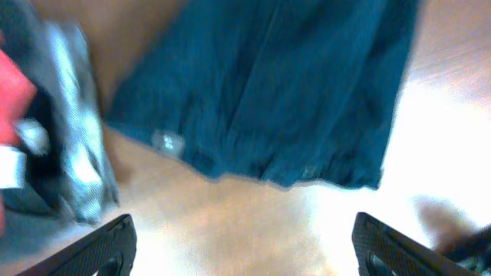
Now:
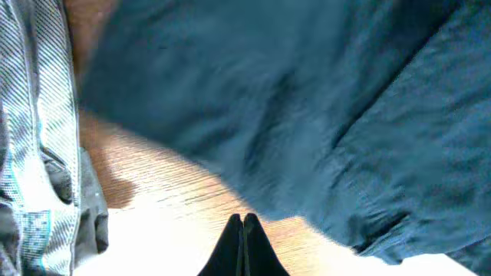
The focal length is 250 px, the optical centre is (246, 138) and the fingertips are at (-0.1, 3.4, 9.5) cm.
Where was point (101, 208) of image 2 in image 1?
[114, 182]
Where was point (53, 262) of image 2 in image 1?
[90, 210]
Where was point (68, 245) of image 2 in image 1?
[97, 200]
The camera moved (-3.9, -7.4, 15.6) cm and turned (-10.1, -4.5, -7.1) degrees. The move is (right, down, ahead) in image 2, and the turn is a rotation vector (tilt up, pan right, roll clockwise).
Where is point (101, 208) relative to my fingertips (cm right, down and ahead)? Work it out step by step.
Match in image 1: (114, 182)
Lens distortion: small
Corrected for the turn = (114, 182) rotated by (10.1, 4.5, 7.1) degrees = (138, 122)
Disparity in y = 122 - 208 = -86 px
Pixels from centre = 122 - 138 = -16 px
Depth = (focal length * move down - pixels from centre * move ahead) / disparity = (250 * (-7.4) - (-16) * 15.6) / (-86) = (-1850 - (-249.6)) / (-86) = -1600.4 / (-86) = 18.6 cm
Right of the camera = (x - centre x) * depth / focal length = (101 - 246) * 18.6 / 250 = -10.8 cm
Down from the camera = (y - centre y) * depth / focal length = (208 - 138) * 18.6 / 250 = 5.2 cm
From the fingertips = (right, down, depth) - fingertips = (-10.8, 5.2, 18.6) - (-0.1, 3.4, 9.5) = (-10.7, 1.8, 9.1) cm
Between the fingers? no
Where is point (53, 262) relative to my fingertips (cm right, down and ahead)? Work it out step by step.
Match in image 1: (90, 210)
Lens distortion: small
Corrected for the turn = (90, 210) rotated by (10.1, 4.5, 7.1) degrees = (115, 145)
Disparity in y = 145 - 262 = -117 px
Pixels from centre = 145 - 138 = 7 px
Depth = (focal length * move down - pixels from centre * move ahead) / disparity = (250 * (-7.4) - 7 * 15.6) / (-117) = (-1850 - 109.2) / (-117) = -1959.2 / (-117) = 16.7 cm
Right of the camera ~ -13.1 cm
Down from the camera ~ 8.4 cm
From the fingertips = (right, down, depth) - fingertips = (-13.1, 8.4, 16.7) - (-0.1, 3.4, 9.5) = (-13.0, 5.0, 7.2) cm
Between the fingers? no
